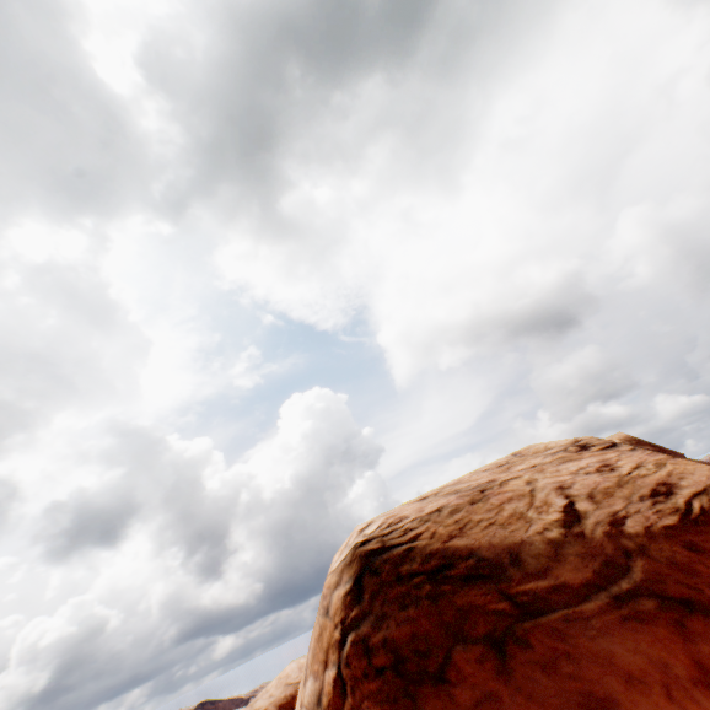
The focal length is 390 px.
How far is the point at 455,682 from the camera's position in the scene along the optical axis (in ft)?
17.2

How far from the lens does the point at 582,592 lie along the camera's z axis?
217 inches

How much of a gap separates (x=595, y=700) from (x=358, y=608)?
3278 mm

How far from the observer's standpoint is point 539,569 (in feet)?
19.6

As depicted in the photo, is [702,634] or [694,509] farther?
[694,509]

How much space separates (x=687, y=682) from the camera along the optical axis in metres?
4.53

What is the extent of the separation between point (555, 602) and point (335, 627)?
135 inches

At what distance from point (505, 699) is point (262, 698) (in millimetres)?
32812

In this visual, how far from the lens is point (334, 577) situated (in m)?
7.04

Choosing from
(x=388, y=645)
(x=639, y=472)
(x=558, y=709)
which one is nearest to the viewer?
(x=558, y=709)

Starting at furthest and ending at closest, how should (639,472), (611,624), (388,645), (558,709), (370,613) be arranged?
(639,472), (370,613), (388,645), (611,624), (558,709)

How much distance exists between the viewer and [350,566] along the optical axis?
6885 mm

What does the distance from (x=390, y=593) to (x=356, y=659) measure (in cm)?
97

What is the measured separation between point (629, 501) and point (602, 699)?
3.46 meters

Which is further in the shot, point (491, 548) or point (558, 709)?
point (491, 548)

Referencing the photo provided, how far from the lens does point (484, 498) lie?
8.27m

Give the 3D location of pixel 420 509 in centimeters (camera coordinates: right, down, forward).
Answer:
(145, 338, 850)

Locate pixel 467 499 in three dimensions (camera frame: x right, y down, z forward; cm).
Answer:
(243, 313, 835)

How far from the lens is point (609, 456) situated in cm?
944

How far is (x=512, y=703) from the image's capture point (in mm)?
4885

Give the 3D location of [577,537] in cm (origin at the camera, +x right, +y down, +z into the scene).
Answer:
(364, 300, 629)

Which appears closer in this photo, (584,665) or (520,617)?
(584,665)

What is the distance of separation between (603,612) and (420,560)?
103 inches
